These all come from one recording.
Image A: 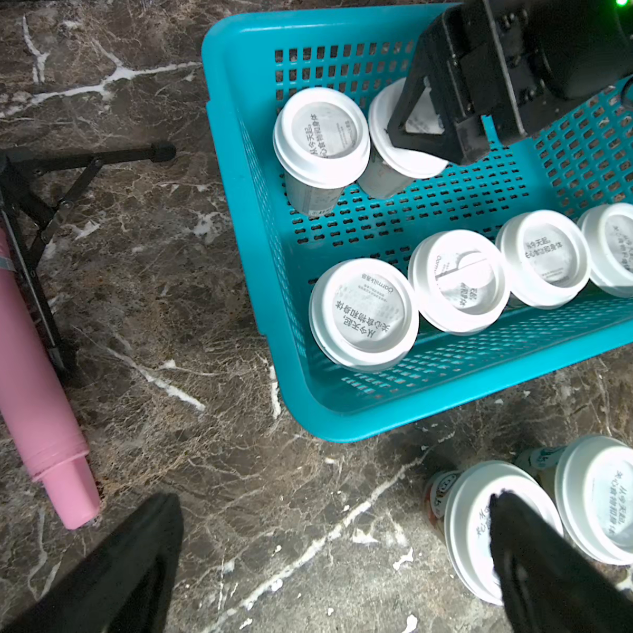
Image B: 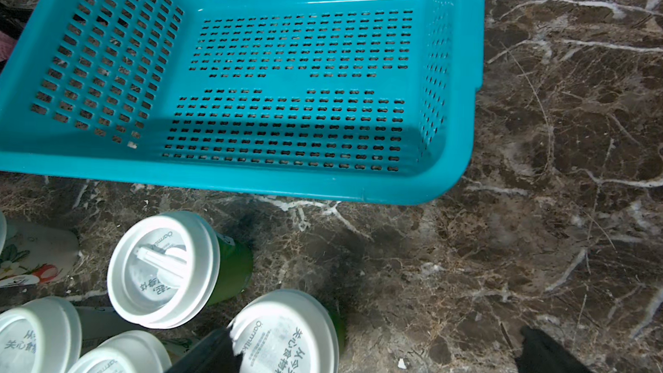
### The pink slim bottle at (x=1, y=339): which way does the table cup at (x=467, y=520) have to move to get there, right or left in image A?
Left

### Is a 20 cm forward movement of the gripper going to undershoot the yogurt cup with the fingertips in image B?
No

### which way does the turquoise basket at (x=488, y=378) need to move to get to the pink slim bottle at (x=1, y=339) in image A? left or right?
Left

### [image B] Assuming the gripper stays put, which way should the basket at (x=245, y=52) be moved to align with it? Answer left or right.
Right

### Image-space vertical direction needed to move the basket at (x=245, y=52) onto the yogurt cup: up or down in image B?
Down

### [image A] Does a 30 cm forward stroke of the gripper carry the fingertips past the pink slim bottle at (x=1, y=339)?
Yes

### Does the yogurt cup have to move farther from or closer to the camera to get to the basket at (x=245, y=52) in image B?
Farther

